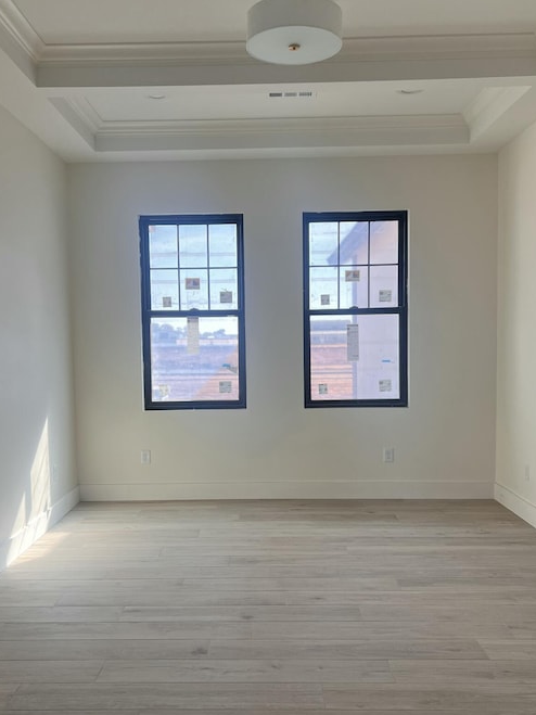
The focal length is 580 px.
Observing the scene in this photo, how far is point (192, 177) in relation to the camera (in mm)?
5023

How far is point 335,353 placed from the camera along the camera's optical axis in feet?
16.8

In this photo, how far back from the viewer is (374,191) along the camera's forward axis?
502 centimetres

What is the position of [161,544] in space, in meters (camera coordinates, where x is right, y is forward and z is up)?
(-0.74, 3.97, -1.30)

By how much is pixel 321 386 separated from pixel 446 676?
2952mm

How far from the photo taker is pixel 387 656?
252 centimetres

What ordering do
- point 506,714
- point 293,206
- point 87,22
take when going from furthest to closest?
point 293,206
point 87,22
point 506,714

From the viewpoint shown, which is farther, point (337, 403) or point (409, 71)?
point (337, 403)

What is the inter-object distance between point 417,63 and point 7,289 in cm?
291

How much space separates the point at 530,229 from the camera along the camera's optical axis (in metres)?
4.43

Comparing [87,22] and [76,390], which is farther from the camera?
[76,390]

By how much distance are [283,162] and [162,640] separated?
3.84 meters

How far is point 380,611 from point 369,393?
240 cm

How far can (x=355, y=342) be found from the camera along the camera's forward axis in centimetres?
513

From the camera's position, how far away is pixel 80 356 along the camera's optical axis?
5.06 metres

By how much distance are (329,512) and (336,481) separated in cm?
44

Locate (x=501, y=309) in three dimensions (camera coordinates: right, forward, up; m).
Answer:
(1.97, 4.97, 0.40)

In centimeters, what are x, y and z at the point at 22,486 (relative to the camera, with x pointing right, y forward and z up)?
(-168, 390, -88)

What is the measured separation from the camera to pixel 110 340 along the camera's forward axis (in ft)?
16.6

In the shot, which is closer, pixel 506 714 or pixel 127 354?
pixel 506 714

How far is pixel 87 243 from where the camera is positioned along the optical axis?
5.04 metres

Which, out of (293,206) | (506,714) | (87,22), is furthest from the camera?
(293,206)

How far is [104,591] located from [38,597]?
0.36 metres
